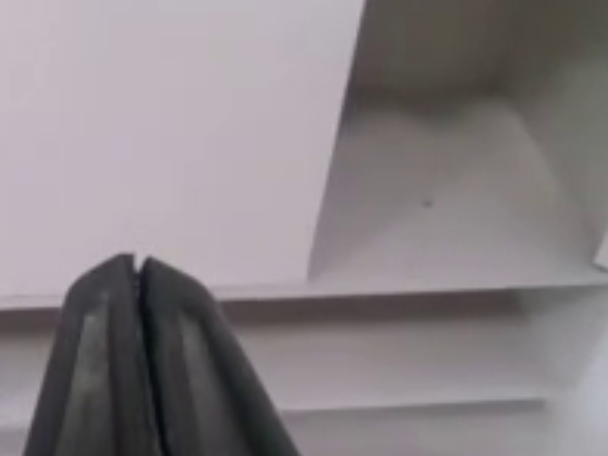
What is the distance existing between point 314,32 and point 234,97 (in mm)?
59

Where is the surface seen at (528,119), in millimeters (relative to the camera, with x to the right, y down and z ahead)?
(182, -90, 966)

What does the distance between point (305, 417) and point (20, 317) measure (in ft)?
0.83

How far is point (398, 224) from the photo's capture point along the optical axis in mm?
842

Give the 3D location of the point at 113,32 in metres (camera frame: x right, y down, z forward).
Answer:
(-0.111, -0.112, 0.591)

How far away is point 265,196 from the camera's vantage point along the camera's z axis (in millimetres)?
700

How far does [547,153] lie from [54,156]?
1.492 feet

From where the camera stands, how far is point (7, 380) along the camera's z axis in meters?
0.80

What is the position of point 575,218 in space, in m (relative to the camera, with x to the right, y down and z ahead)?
(0.201, -0.004, 0.874)

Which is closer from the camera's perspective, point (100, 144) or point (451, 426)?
point (100, 144)

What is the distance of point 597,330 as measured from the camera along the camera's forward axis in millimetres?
855

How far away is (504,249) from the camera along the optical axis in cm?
83.8

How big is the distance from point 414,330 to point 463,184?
0.12 m

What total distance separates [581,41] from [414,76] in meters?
0.15

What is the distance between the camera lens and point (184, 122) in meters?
0.64

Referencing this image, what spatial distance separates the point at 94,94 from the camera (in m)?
0.61

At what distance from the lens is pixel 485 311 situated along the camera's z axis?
0.92 m

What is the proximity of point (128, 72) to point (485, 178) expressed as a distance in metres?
0.39

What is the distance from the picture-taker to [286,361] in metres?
0.86
